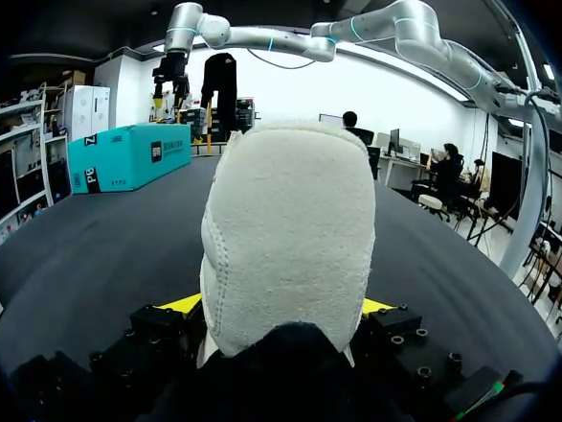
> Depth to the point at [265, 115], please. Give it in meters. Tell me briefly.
Estimated at 2.899 meters.
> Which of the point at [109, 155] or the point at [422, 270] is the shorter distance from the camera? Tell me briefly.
That would be the point at [422, 270].
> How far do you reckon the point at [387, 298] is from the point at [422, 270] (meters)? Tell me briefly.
Estimated: 0.077 meters.
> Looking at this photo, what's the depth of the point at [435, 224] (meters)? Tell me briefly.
About 0.309 meters from the camera.
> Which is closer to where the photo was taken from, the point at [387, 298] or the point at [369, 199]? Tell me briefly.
The point at [369, 199] is closer to the camera.
